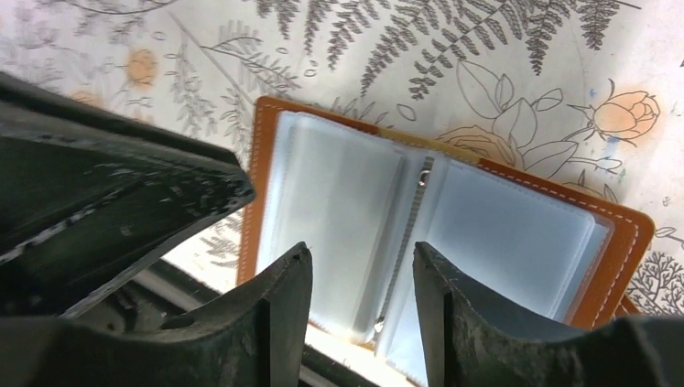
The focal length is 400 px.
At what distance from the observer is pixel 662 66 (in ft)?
0.40

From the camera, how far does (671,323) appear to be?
0.03m

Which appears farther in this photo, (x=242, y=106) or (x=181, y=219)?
(x=242, y=106)

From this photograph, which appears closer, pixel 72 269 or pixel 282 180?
pixel 72 269

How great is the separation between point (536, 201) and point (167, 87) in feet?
0.60

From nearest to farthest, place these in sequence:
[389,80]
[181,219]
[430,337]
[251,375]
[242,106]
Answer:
1. [251,375]
2. [430,337]
3. [181,219]
4. [389,80]
5. [242,106]

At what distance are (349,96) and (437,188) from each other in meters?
0.05

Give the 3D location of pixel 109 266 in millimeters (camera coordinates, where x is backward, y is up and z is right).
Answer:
(-124, -22, -71)

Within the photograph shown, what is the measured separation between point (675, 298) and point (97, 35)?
291mm

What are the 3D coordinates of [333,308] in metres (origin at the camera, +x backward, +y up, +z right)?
(-0.185, -0.054, -0.004)

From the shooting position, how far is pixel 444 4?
0.15 m

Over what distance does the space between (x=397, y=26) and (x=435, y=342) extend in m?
0.12

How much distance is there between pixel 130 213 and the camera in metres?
0.12

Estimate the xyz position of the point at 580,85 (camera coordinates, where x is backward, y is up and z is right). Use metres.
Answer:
(-0.134, 0.038, 0.083)

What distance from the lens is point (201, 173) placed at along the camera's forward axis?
0.13m

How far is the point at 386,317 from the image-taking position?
0.584ft

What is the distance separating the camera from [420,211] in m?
0.16

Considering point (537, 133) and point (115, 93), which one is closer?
point (537, 133)

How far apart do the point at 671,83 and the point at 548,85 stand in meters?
0.04

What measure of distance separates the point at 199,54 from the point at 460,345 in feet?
0.59

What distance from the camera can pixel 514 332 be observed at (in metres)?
0.07

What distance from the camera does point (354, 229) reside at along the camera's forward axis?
0.17 metres

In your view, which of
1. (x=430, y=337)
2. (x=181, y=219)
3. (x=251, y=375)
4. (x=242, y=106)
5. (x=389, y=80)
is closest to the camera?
(x=251, y=375)
